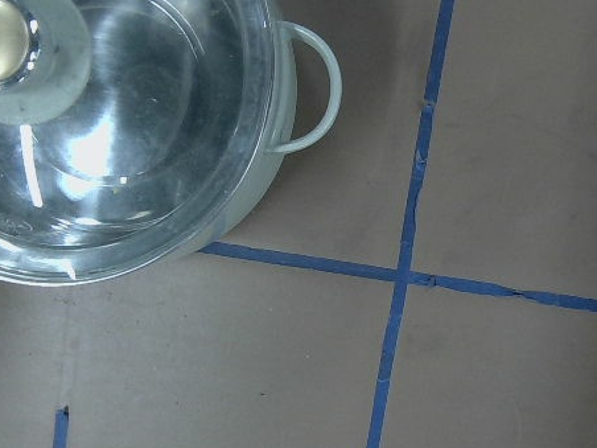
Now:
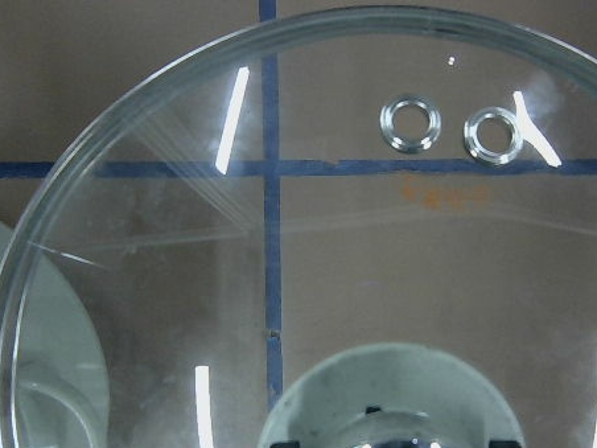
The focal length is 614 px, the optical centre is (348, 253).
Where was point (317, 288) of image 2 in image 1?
[474, 70]
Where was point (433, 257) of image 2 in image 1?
[576, 59]
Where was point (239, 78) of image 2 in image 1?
out of view
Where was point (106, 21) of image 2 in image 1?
out of view
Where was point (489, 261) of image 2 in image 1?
out of view
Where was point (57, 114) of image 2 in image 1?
out of view
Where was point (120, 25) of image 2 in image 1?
out of view
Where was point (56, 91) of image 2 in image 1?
out of view
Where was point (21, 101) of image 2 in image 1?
out of view
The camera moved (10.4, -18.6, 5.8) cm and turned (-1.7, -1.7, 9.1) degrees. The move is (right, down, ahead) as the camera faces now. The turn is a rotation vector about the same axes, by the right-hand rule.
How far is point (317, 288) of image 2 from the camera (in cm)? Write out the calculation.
In image 1: (474, 70)
Lens distortion: small
Without the rotation = (474, 70) rotated by (1.7, 1.7, -9.1) degrees = (462, 29)
Parallax in y = 29 - 288 = -259 px
Pixels from centre = 29 - 253 = -224 px
Depth = (focal length · move down - pixels from centre · move ahead) / parallax = (614 · (-18.6) - (-224) · 5.8) / (-259) = (-11420.4 - (-1299.2)) / (-259) = -10121.2 / (-259) = 39.1 cm
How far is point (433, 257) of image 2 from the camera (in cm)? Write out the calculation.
In image 1: (576, 59)
Lens distortion: small
Without the rotation = (576, 59) rotated by (1.7, 1.7, -9.1) degrees = (564, 1)
Parallax in y = 1 - 257 = -256 px
Pixels from centre = 1 - 253 = -252 px
Depth = (focal length · move down - pixels from centre · move ahead) / parallax = (614 · (-18.6) - (-252) · 5.8) / (-256) = (-11420.4 - (-1461.6)) / (-256) = -9958.8 / (-256) = 38.9 cm
